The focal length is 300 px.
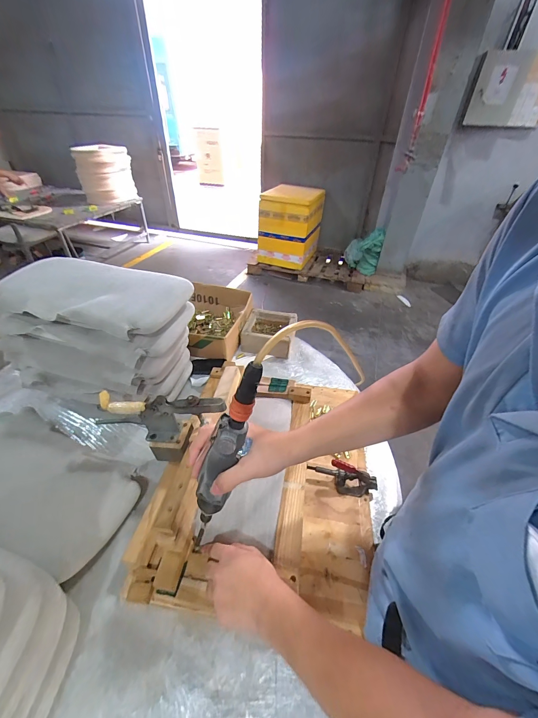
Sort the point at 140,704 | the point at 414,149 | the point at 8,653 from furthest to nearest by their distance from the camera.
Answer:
the point at 414,149 → the point at 140,704 → the point at 8,653

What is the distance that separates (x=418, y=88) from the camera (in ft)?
6.464

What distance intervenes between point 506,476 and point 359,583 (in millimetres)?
419

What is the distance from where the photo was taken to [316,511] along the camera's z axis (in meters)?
0.597

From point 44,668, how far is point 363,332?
8.092 ft

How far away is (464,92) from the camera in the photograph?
6.215 ft

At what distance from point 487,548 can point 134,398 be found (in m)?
0.686

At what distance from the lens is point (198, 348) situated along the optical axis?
904 millimetres

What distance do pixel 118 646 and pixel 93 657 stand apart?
0.116ft

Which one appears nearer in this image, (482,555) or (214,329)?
(482,555)

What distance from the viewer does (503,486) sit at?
21.4cm

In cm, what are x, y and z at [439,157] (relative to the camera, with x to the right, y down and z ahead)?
(122.2, -144.9, 212.4)

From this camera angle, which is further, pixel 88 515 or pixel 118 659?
pixel 88 515

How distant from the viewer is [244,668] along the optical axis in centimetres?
44.1

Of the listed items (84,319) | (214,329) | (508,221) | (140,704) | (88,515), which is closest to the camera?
(508,221)

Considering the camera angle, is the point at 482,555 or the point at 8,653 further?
the point at 8,653

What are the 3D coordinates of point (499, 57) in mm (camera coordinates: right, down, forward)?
(1404, -1832, 1797)

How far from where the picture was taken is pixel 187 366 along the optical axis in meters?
0.853

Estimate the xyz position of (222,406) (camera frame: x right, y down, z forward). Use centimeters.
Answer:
(-8.4, 8.6, 53.7)

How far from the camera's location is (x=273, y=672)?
0.440 meters

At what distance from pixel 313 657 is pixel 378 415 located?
0.910 ft

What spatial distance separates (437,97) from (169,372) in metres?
2.349

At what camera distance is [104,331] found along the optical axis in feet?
1.962
